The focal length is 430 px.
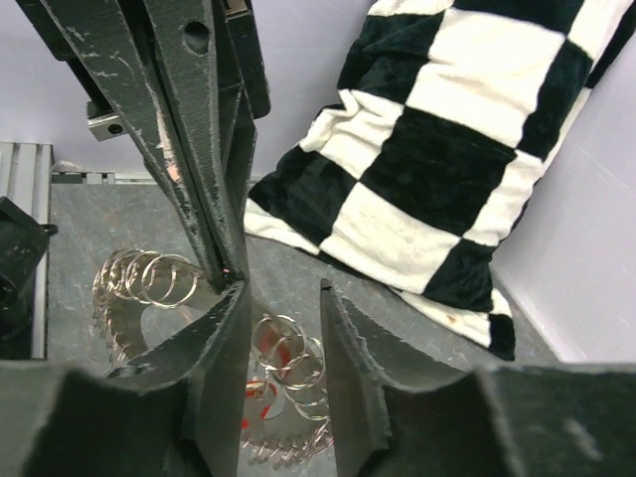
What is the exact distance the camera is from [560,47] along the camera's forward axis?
1.803 ft

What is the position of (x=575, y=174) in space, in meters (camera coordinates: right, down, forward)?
(0.399, -0.100, 0.692)

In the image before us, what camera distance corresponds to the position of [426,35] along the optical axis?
0.549 meters

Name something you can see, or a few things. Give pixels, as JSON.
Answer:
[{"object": "tag", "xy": [267, 343]}]

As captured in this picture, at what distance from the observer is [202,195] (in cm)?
13.7

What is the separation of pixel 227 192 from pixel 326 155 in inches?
20.03

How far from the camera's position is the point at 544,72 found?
55.4cm

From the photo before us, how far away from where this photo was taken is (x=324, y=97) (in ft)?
2.457

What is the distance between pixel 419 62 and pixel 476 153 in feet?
0.449

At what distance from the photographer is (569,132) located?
2.287 ft

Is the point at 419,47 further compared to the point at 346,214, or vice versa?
the point at 346,214

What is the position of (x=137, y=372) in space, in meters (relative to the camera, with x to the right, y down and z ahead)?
(-0.031, 0.023, 0.071)

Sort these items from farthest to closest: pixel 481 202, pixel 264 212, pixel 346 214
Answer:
pixel 264 212
pixel 346 214
pixel 481 202

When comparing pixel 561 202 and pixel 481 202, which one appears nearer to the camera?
pixel 481 202

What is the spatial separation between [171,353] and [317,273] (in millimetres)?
554

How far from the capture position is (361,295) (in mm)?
636

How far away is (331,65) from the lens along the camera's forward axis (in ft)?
2.317

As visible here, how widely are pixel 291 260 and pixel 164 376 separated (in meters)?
0.567
